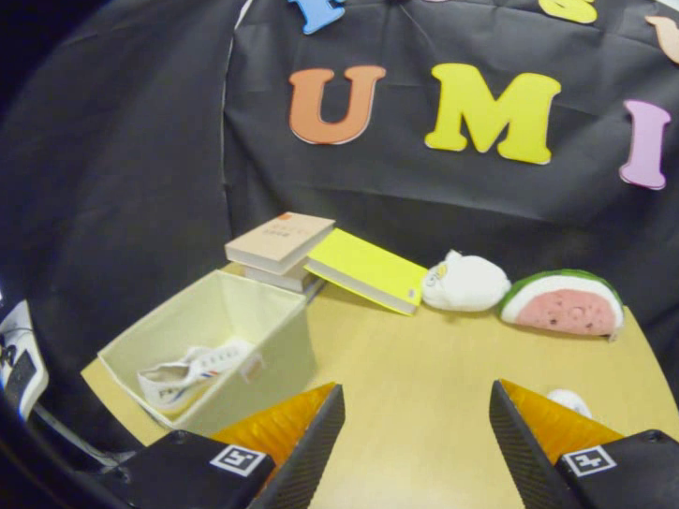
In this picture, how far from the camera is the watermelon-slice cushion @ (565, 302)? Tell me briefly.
The estimated depth of the watermelon-slice cushion @ (565, 302) from the camera is 48.7cm.

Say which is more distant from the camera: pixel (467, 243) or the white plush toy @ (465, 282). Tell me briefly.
Comparing the white plush toy @ (465, 282) and pixel (467, 243), the more distant object is pixel (467, 243).

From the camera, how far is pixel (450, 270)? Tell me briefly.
In camera coordinates, pixel (450, 270) has a depth of 61.2cm.

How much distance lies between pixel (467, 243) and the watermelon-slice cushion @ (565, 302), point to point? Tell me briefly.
The estimated distance from the watermelon-slice cushion @ (565, 302) to pixel (467, 243) is 39.5cm.

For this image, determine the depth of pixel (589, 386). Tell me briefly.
The z-distance from the camera to pixel (589, 386) is 34.0cm.

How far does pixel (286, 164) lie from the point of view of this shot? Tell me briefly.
Pixel (286, 164) has a depth from the camera of 98.7cm.

